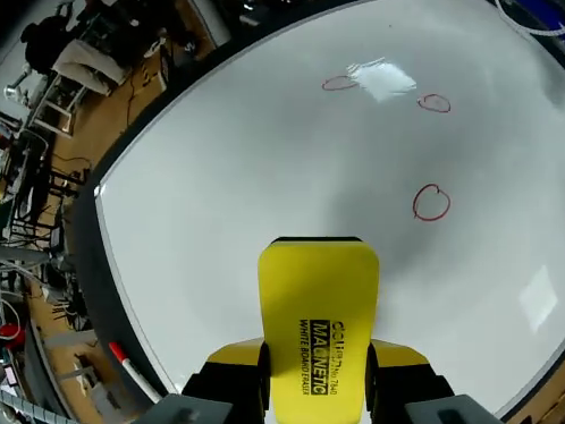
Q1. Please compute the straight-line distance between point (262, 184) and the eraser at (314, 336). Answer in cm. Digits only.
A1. 16.7

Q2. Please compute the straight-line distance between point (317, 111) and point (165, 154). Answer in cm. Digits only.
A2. 19.6

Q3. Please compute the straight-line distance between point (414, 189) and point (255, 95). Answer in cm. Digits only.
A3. 20.5

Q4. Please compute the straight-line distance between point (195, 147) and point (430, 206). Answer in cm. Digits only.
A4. 26.0

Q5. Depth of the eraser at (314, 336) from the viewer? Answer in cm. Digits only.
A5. 8.7

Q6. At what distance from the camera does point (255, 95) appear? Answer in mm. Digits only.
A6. 262

